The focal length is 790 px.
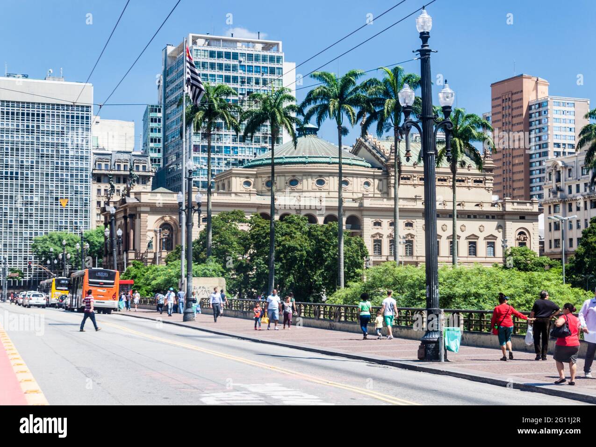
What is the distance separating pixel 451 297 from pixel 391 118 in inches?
994

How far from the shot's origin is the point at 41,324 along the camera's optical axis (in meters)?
39.6

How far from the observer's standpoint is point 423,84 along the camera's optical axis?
21.2 metres

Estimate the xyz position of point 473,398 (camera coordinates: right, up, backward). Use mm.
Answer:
(3128, -3115, -14039)

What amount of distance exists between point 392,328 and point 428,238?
10936 mm

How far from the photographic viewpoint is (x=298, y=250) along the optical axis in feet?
241

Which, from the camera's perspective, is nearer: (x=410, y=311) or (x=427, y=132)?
(x=427, y=132)

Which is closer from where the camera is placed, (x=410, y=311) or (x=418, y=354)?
(x=418, y=354)

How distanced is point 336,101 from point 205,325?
2446 centimetres

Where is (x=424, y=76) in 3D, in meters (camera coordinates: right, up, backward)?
(3.39, 3.94, -21.15)

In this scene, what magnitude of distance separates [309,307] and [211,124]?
127 ft

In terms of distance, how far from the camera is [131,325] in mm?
40117

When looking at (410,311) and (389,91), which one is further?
(389,91)

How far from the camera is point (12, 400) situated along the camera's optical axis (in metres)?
12.3

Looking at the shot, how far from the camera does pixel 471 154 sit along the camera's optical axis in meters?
68.2

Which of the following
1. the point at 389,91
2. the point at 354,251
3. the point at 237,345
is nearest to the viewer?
the point at 237,345

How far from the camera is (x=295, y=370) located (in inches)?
728

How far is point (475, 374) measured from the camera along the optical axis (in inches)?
689

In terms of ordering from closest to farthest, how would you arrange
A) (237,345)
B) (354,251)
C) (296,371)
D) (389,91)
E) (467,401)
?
(467,401), (296,371), (237,345), (389,91), (354,251)

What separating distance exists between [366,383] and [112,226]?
6280 centimetres

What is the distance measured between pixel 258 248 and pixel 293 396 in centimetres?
6611

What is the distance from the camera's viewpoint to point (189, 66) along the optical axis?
44485 mm
